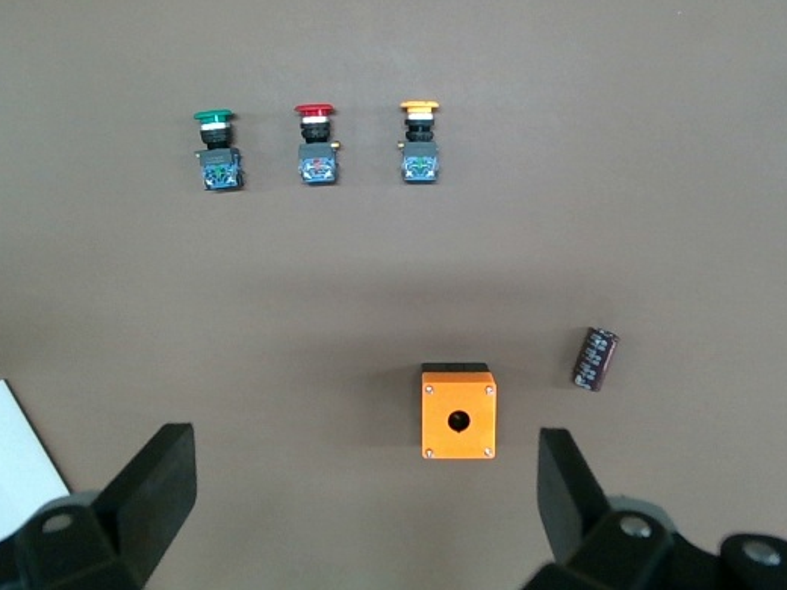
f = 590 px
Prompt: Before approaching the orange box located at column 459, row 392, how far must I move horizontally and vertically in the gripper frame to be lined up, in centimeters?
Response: Right: 6 centimeters and down: 15 centimeters

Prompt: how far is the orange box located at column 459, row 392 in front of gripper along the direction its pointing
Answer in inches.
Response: About 16 inches

